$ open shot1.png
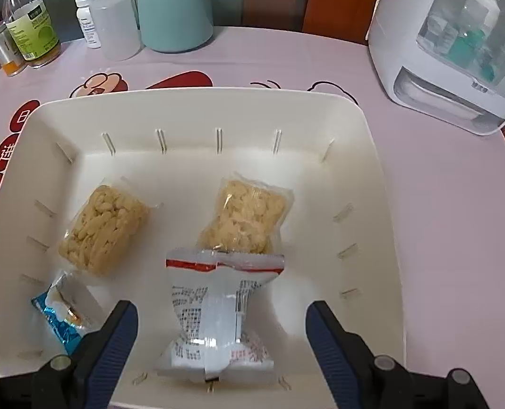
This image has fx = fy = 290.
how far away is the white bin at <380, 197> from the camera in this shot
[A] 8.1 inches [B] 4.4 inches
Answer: [A]
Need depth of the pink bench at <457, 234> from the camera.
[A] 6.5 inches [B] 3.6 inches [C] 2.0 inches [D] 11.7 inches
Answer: [D]
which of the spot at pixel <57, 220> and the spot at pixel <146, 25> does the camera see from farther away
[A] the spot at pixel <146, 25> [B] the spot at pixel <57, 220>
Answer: [A]
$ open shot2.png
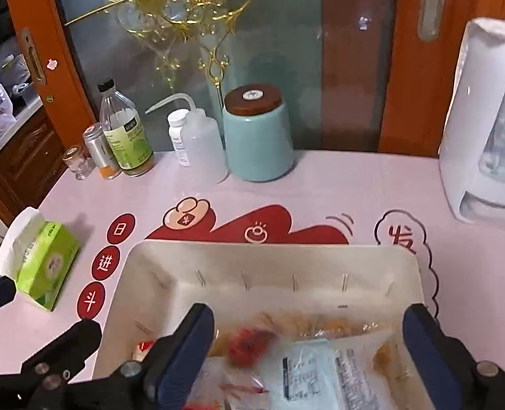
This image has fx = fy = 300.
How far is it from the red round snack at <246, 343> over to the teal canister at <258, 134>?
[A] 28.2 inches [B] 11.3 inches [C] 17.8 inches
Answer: [B]
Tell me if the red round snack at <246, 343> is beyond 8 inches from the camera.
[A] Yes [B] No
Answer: [A]
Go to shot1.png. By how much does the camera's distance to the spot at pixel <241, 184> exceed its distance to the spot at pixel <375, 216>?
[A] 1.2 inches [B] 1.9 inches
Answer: [B]
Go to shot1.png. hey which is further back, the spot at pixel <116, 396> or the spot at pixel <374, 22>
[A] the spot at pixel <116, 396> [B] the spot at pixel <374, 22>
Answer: [B]
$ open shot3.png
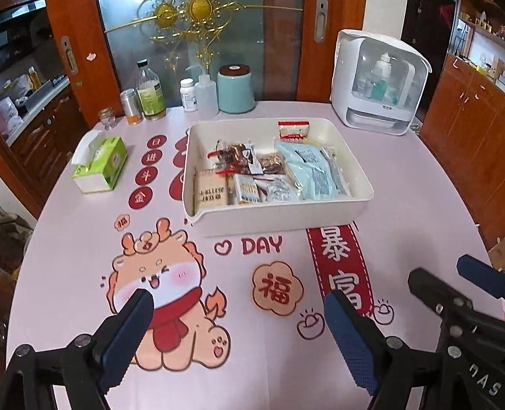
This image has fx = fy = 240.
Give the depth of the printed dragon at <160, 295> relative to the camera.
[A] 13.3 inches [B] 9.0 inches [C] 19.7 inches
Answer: [A]
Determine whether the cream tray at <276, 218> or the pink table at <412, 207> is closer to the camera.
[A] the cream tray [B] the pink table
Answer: [A]
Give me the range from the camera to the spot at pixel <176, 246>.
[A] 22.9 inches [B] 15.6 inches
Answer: [B]
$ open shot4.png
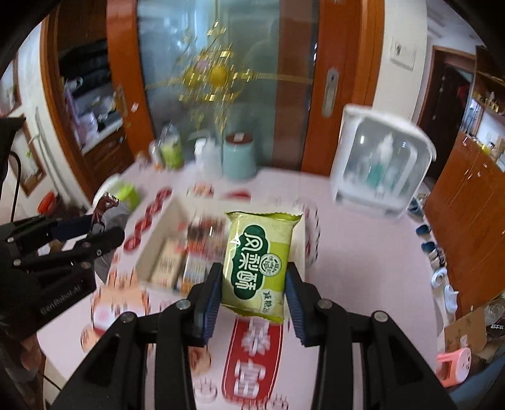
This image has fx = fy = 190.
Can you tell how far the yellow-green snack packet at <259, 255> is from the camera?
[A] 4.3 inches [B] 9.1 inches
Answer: [A]
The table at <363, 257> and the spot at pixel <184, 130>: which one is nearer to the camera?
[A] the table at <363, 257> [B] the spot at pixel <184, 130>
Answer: [A]
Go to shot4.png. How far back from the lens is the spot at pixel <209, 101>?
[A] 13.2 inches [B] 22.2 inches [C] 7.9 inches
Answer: [B]
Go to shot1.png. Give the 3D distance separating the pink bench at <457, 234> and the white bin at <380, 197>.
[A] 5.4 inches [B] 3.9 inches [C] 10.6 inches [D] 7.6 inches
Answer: [D]
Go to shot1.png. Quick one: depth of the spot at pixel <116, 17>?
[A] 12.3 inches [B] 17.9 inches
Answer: [A]
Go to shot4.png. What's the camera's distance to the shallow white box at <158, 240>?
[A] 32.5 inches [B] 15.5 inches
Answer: [B]
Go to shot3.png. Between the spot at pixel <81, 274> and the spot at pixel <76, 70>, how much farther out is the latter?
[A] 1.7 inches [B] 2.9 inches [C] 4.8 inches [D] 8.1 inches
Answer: [D]
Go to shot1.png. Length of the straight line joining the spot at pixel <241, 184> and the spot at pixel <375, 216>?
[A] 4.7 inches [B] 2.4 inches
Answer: [A]
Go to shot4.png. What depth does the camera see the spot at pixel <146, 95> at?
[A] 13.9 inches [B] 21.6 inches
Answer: [B]
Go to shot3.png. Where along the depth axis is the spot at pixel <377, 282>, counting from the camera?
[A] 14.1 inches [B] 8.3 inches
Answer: [A]
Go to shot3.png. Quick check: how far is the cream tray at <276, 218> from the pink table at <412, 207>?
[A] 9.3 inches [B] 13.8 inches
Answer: [B]
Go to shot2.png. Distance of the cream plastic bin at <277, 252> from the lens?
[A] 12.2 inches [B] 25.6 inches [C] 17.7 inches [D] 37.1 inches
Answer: [A]
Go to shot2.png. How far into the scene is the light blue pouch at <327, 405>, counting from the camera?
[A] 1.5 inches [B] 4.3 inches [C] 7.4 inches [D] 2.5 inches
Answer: [C]
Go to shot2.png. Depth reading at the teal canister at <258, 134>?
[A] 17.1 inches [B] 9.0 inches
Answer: [A]
